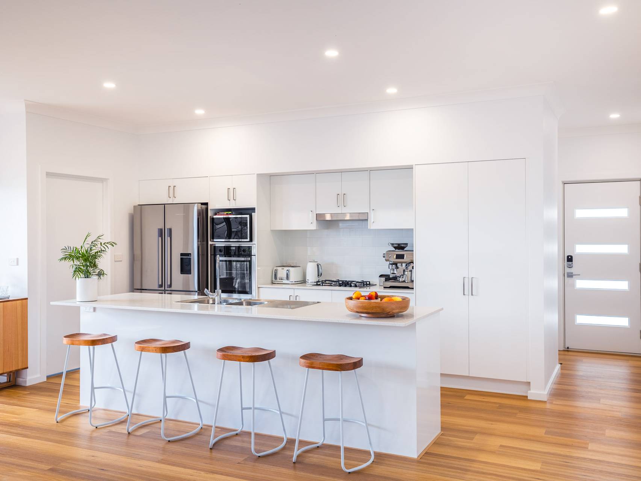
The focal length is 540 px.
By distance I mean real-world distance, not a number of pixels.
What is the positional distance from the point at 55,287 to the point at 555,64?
4958mm

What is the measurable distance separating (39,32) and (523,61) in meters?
3.32

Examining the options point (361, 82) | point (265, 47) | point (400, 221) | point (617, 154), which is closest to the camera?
point (265, 47)

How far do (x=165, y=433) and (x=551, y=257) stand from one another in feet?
12.1

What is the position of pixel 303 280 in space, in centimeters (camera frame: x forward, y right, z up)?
(605, -19, -45)

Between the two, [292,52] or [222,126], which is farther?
[222,126]

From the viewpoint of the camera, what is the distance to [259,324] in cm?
377

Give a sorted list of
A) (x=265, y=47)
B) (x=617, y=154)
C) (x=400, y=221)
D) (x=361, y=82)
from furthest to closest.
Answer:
(x=617, y=154)
(x=400, y=221)
(x=361, y=82)
(x=265, y=47)

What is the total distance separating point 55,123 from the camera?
5340 mm

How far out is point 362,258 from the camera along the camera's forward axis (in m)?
5.93

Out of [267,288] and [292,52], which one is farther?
[267,288]

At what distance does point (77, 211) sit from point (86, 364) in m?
1.93

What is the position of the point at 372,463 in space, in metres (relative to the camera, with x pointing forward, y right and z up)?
(3.21, 0.31, -1.33)

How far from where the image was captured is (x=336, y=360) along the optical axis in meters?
3.25

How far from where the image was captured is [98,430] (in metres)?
3.82

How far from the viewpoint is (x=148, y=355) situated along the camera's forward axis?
4.16 meters

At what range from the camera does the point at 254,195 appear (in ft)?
18.7

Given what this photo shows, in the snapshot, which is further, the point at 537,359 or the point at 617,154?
the point at 617,154

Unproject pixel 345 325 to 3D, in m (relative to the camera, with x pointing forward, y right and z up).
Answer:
(3.48, 0.16, -0.55)

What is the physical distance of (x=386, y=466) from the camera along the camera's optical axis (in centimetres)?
316

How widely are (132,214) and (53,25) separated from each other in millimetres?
3143

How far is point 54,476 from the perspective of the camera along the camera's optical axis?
10.1 ft

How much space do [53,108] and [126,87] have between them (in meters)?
1.11
